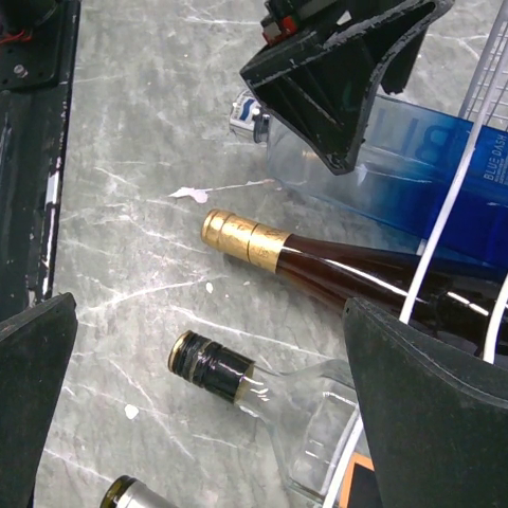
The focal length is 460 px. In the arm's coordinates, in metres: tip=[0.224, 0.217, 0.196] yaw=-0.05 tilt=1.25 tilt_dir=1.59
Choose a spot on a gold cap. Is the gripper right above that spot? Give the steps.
Gold cap: at (245, 238)
Where the gripper would land: (261, 366)
Offset right in the image ~ -0.009 m
Offset up in the image ~ 0.087 m
Image right, in the arm's axes = (cos(yaw), sin(yaw)) = (cos(-0.05), sin(-0.05)) = (0.999, -0.050)
Image up, in the arm's axes = (-sin(yaw), cos(yaw)) = (0.050, 0.999)
Move = offset right * image right + offset up * image up = -0.009 * (0.999, -0.050) + 0.087 * (0.050, 0.999) = (-0.005, 0.087) m
Goal = tip + move = (0.224, 0.217) + (-0.005, 0.087) = (0.219, 0.304) m
Distance to move = sqrt((-0.005)**2 + 0.087**2) = 0.087 m
Lined up (within 0.02 m)? 0.087 >= 0.02, so no
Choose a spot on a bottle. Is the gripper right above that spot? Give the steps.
Bottle: at (301, 401)
Where the gripper would land: (261, 366)
Offset right in the image ~ 0.024 m
Offset up in the image ~ -0.022 m
Image right, in the arm's axes = (cos(yaw), sin(yaw)) = (cos(-0.05), sin(-0.05)) = (0.999, -0.050)
Image up, in the arm's axes = (-sin(yaw), cos(yaw)) = (0.050, 0.999)
Move = offset right * image right + offset up * image up = 0.024 * (0.999, -0.050) + (-0.022) * (0.050, 0.999) = (0.023, -0.023) m
Goal = tip + move = (0.224, 0.217) + (0.023, -0.023) = (0.247, 0.194) m
Distance to move = sqrt(0.023**2 + (-0.023)**2) = 0.033 m
Lined up (within 0.02 m)? 0.033 >= 0.02, so no
